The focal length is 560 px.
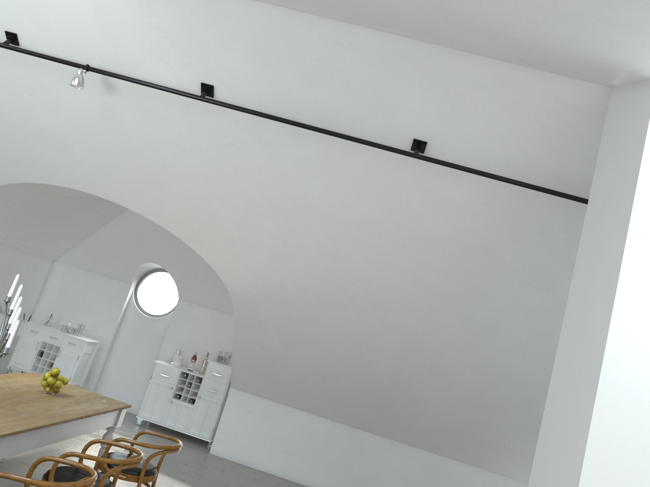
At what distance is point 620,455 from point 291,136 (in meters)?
3.42

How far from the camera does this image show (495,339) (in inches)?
233

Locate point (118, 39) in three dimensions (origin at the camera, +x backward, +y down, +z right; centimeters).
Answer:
(-482, -160, -177)

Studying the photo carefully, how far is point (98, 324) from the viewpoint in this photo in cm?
892

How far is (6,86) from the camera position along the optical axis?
5493 millimetres

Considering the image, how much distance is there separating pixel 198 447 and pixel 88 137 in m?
4.61

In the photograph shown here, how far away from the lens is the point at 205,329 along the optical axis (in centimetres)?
882

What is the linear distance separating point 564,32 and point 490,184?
2111 millimetres

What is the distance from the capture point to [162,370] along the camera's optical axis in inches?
323

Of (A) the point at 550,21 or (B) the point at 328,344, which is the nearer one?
(A) the point at 550,21

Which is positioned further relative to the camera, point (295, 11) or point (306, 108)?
point (306, 108)

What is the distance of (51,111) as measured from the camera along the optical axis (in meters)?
5.54

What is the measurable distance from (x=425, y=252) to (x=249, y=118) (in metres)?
2.08

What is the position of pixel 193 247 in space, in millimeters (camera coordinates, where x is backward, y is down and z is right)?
(-6257, 234, -1465)

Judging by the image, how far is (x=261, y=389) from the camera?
25.4 ft

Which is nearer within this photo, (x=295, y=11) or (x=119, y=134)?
(x=295, y=11)

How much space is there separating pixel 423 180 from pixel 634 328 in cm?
231

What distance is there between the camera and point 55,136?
226 inches

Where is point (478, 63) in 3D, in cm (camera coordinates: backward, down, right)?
(-414, -121, 113)

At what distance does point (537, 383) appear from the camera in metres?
6.17

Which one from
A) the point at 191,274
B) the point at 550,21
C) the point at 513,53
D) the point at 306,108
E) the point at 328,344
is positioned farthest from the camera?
the point at 191,274

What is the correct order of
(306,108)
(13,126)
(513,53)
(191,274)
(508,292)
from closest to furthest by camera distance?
(513,53), (306,108), (508,292), (13,126), (191,274)

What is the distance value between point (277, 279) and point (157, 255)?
308 cm
